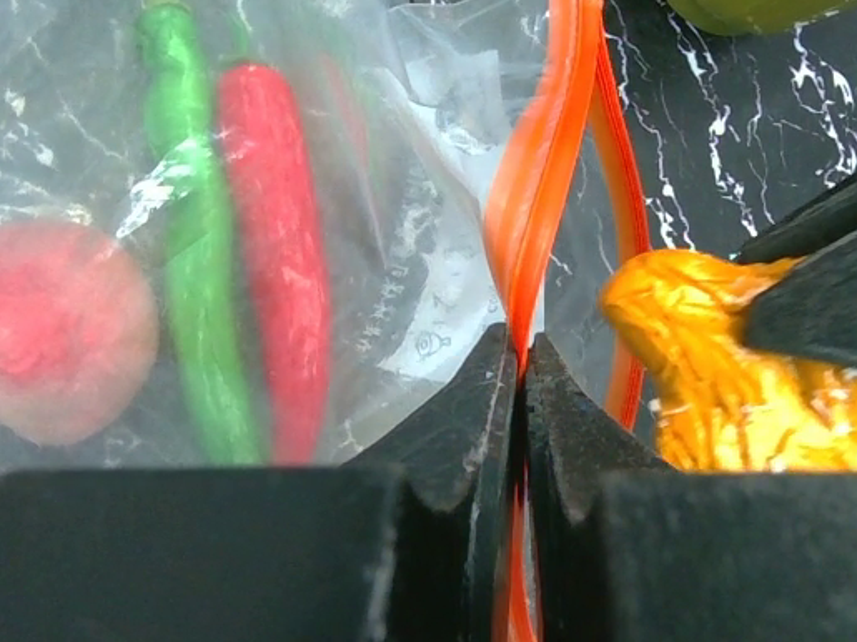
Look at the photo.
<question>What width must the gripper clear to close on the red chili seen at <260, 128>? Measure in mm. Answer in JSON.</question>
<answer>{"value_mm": 29}</answer>
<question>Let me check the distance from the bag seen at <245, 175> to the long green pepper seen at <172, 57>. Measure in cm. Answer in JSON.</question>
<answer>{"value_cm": 5.8}</answer>
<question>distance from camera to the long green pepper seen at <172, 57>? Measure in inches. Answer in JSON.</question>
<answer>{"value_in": 10.9}</answer>
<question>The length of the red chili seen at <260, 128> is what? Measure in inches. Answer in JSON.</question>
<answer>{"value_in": 6.0}</answer>
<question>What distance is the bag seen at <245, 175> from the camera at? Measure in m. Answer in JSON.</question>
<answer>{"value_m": 0.269}</answer>
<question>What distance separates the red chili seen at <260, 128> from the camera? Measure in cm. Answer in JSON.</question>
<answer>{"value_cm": 27.6}</answer>
